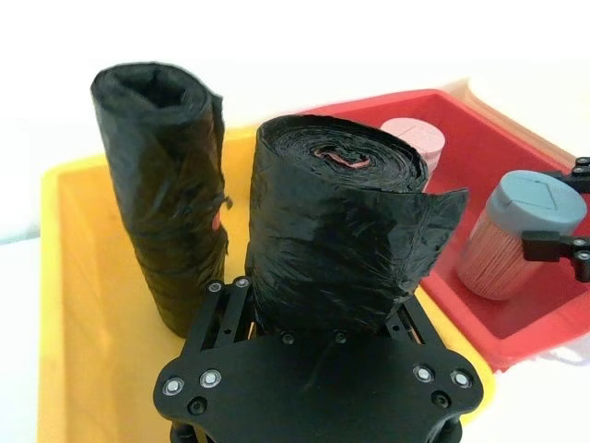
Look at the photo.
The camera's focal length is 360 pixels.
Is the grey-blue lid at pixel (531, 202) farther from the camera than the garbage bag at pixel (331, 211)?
Yes.
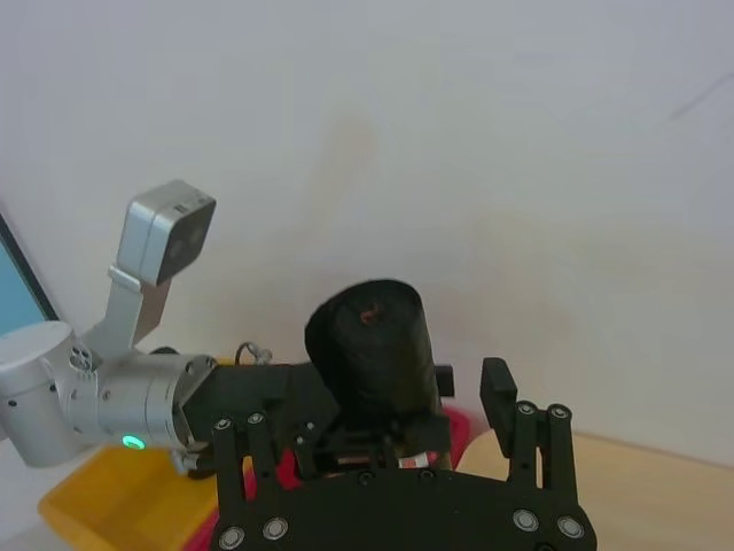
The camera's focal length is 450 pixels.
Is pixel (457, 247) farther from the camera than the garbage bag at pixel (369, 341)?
Yes.
